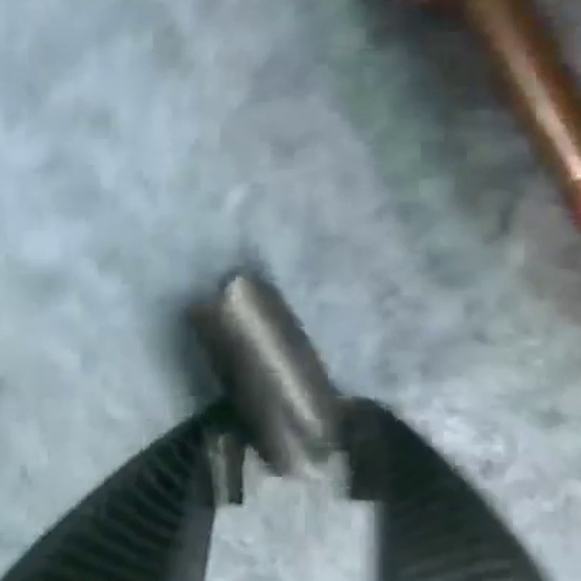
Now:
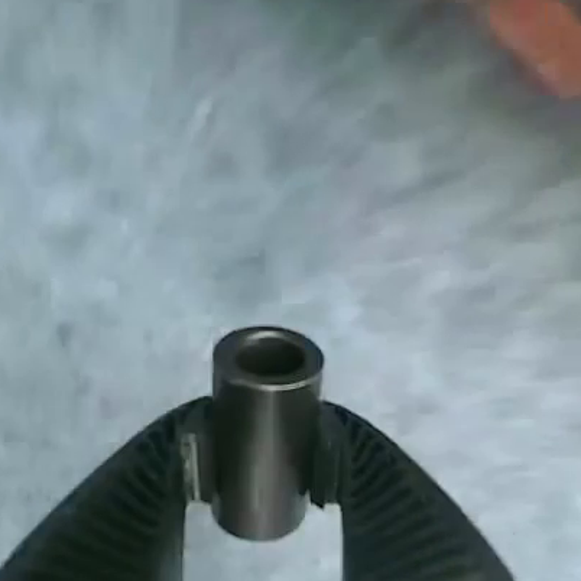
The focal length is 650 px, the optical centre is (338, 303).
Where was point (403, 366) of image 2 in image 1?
hidden
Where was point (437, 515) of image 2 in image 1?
on the gripper
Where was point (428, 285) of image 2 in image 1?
[443, 429]
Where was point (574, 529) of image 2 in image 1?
out of view
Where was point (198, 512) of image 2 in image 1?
out of view
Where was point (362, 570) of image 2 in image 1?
on the gripper
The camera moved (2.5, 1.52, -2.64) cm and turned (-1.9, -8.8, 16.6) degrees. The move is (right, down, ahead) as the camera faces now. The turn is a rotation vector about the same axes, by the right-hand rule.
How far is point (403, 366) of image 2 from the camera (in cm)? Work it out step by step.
Same point in image 1: hidden, so can't triangulate
Depth by eye ≈ 15.9 cm
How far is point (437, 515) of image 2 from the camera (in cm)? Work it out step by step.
Same point in image 1: it moves with the camera, so can't triangulate
Depth by eye ≈ 9.6 cm
